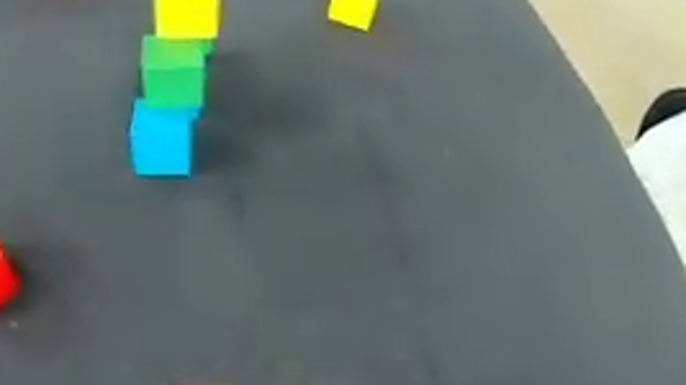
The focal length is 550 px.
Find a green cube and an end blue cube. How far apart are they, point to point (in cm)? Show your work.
Green cube: at (173, 65), depth ≈ 25.0 cm
End blue cube: at (160, 129), depth ≈ 26.7 cm
Gap across the image ≈ 3.0 cm
Depth gap = 26.7 − 25.0 = 1.7 cm
Distance = √(gap across the image² + depth gap²) = √(3.0² + 1.7²) = 3.4 cm
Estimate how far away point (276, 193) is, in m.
0.29
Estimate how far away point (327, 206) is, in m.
0.29
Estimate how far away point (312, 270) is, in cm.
26.5
